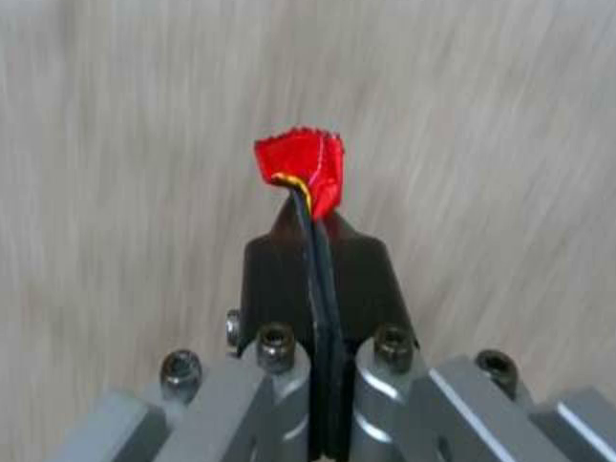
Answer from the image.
| viewer distance to the red scrap at (303, 164) | 134mm |
| the spot at (511, 39) z distance from camera | 201mm |
| straight-line distance the spot at (426, 59) to the spot at (154, 269) | 125mm |
